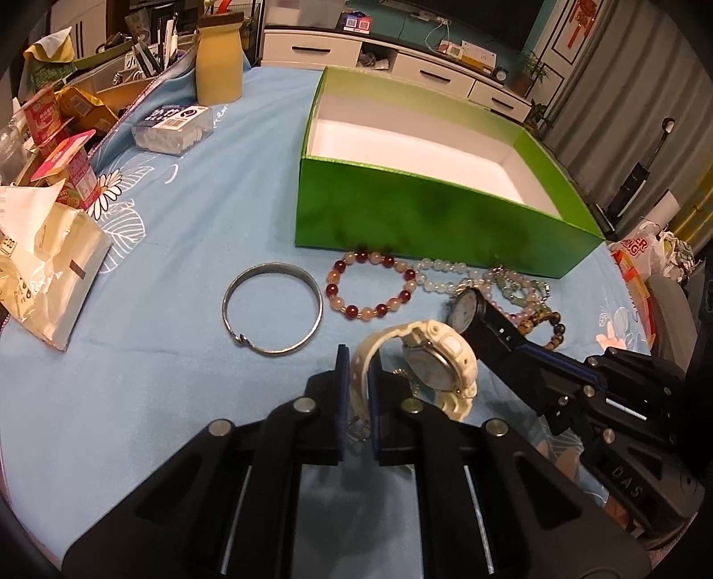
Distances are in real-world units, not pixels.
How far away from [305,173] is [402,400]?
11.7 centimetres

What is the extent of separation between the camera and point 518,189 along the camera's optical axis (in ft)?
1.016

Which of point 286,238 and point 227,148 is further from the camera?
point 227,148

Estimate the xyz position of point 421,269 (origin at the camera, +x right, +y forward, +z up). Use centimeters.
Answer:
(4.9, 20.1, 1.0)

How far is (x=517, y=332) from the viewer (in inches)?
5.18

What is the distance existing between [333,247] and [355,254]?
0.052 ft

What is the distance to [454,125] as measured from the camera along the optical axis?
0.294 meters

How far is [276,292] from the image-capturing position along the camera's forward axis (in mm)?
166

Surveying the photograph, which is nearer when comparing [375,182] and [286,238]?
[375,182]

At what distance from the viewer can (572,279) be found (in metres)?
0.250

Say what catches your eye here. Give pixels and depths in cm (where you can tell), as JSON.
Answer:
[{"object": "yellow bottle", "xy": [219, 58]}, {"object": "open green box", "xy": [428, 218], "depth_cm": 16.6}, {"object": "silver bangle", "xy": [271, 309]}, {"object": "blue flowered tablecloth", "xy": [155, 401], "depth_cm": 11.3}, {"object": "clear plastic box", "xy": [173, 126]}, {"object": "red-and-cream bead bracelet", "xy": [369, 285]}]

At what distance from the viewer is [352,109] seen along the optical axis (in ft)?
0.918

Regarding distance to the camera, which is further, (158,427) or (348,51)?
(348,51)

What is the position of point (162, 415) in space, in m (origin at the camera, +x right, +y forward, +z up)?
(-0.107, 0.110, -0.074)

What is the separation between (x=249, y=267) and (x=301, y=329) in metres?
0.055

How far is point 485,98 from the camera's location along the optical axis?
1544 mm

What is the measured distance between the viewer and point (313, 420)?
7.4cm

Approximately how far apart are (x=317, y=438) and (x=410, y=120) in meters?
0.341
